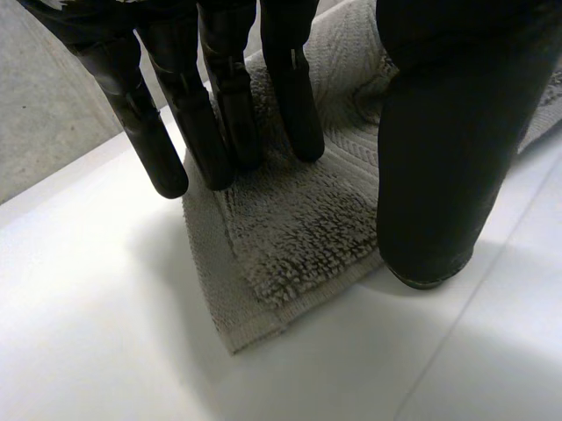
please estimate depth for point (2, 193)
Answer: 44.7 centimetres
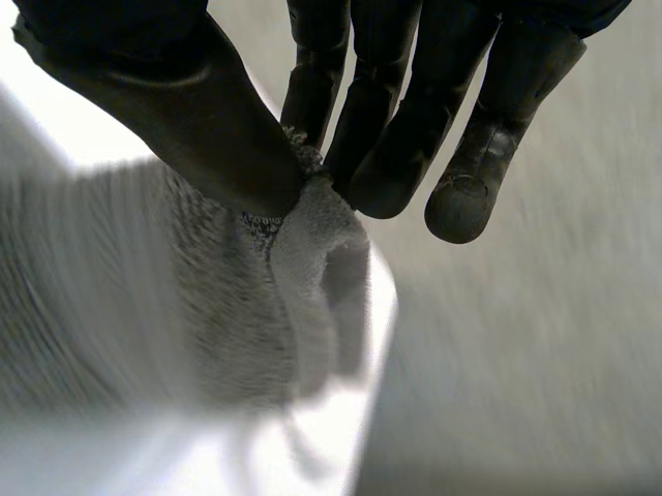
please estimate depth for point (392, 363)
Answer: 69.2 centimetres
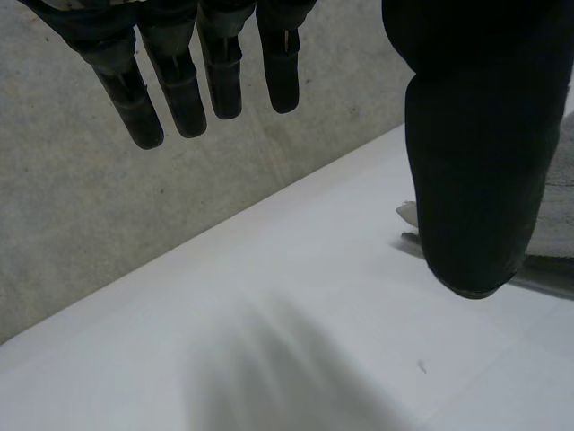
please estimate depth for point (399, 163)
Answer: 52.8 centimetres
